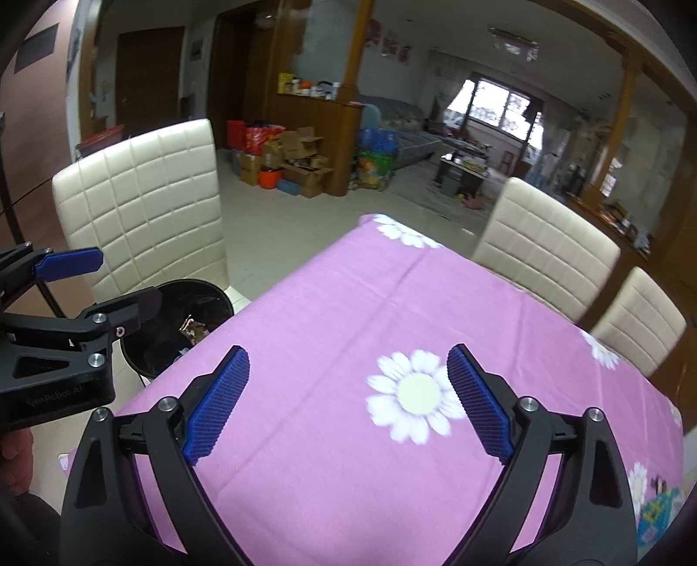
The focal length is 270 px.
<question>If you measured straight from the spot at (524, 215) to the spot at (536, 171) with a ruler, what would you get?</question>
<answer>About 520.6 cm, straight-line.</answer>
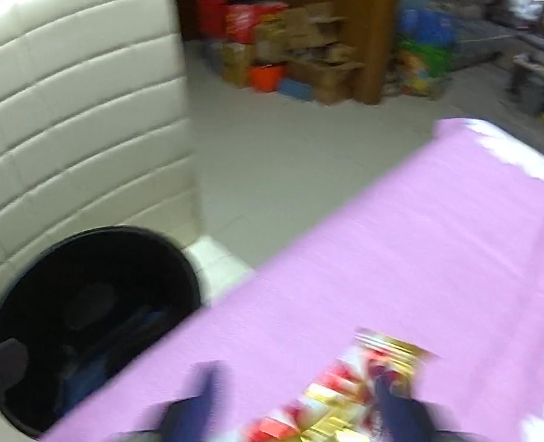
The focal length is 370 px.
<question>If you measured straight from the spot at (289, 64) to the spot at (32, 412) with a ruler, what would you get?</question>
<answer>About 217.9 cm, straight-line.</answer>
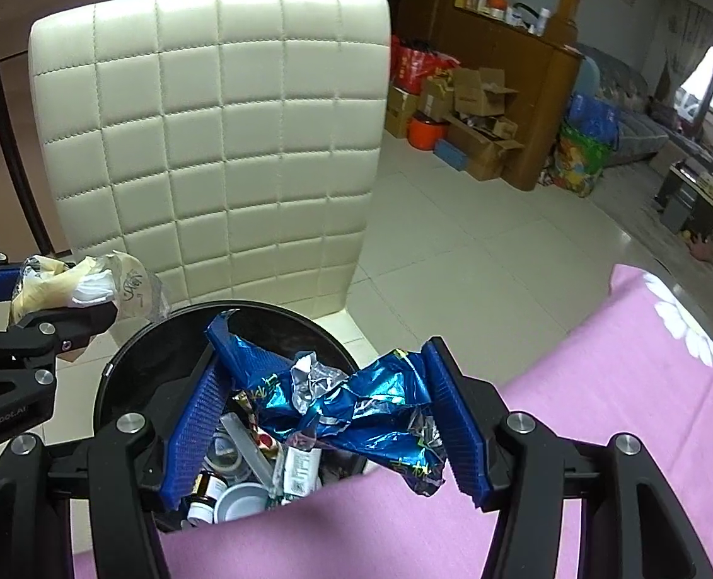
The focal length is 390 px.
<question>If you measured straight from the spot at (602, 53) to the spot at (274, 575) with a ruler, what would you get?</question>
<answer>About 462.4 cm, straight-line.</answer>
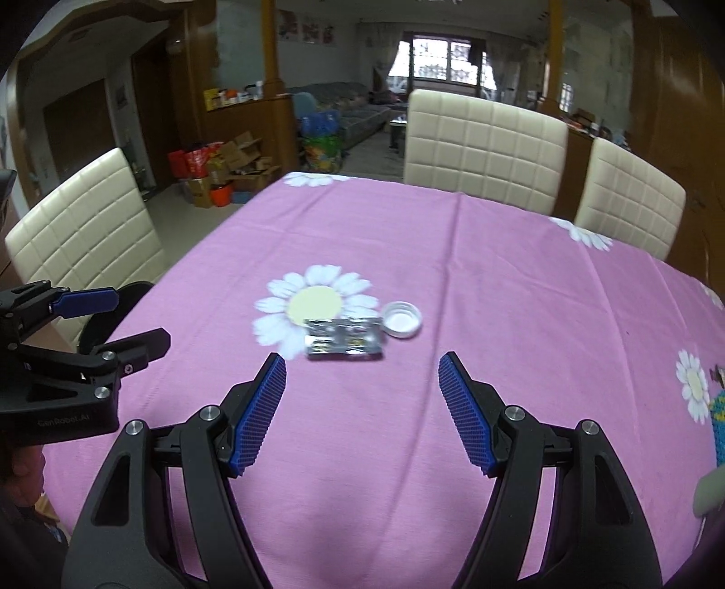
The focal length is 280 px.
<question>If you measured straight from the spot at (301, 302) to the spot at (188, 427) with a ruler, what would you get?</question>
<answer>About 24.4 cm, straight-line.</answer>
